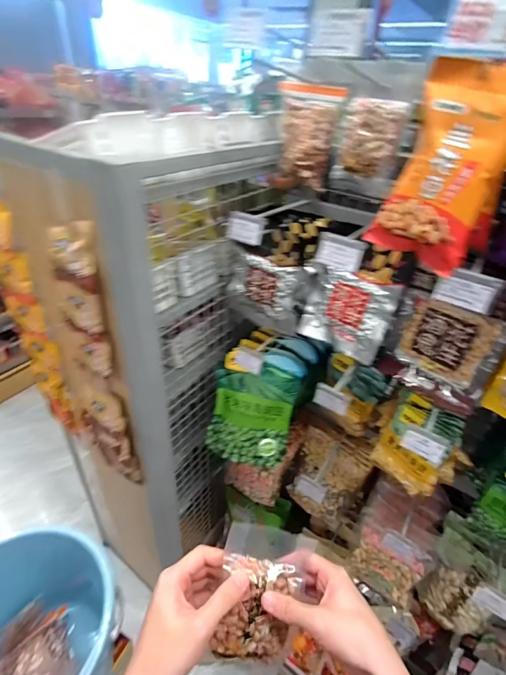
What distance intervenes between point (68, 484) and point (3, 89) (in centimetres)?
196.4

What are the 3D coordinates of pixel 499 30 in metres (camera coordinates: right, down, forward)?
(0.222, -0.275, 0.319)

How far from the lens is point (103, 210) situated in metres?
0.47

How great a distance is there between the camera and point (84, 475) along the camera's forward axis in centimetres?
123.4

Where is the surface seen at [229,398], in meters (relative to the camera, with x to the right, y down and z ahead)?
(-0.051, 0.130, 0.763)

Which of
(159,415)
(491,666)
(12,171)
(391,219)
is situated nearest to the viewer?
(391,219)

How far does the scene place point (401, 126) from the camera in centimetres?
54.4

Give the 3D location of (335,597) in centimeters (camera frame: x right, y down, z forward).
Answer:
(8.0, 25.2, 34.6)

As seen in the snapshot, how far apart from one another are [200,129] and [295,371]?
0.47 m

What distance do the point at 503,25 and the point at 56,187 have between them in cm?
55.0

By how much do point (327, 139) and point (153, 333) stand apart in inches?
18.02

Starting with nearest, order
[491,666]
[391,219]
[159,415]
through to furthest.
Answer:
[391,219]
[159,415]
[491,666]

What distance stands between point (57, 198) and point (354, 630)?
0.64 m

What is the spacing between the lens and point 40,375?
2.816 feet

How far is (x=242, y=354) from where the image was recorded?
2.351ft

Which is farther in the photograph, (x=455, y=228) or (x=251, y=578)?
(x=455, y=228)

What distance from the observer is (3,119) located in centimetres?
175.3

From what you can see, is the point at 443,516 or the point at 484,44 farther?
the point at 443,516

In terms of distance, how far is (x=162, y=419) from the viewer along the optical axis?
0.72 m

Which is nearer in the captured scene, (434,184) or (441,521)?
(434,184)

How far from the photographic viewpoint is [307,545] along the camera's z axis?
1.270 feet

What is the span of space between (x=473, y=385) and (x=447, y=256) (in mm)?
278

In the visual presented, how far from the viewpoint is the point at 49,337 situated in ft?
2.40
